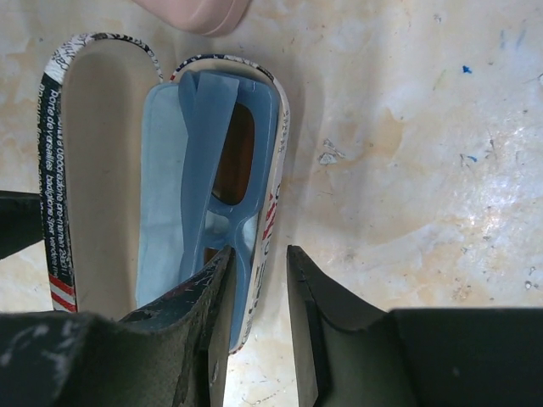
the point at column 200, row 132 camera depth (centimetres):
13.4
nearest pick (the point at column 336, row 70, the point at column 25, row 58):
point at column 336, row 70
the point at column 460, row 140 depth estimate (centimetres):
13.3
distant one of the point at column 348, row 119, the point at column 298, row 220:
point at column 298, row 220
